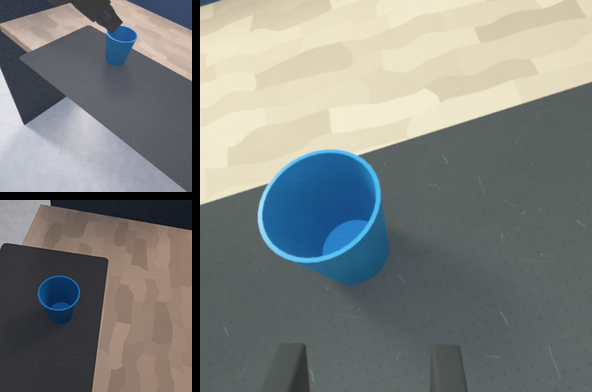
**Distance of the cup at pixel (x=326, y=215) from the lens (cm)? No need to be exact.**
36 centimetres

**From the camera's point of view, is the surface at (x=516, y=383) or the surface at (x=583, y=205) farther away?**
the surface at (x=583, y=205)

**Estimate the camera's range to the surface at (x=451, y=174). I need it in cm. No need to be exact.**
38 centimetres

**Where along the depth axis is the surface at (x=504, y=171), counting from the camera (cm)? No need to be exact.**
37 centimetres

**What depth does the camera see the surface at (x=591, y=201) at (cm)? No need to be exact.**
34 centimetres

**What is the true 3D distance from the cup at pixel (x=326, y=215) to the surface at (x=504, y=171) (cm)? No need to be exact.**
16 centimetres

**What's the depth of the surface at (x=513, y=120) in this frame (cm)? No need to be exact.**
40 centimetres

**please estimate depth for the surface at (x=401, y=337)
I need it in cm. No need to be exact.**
32 centimetres

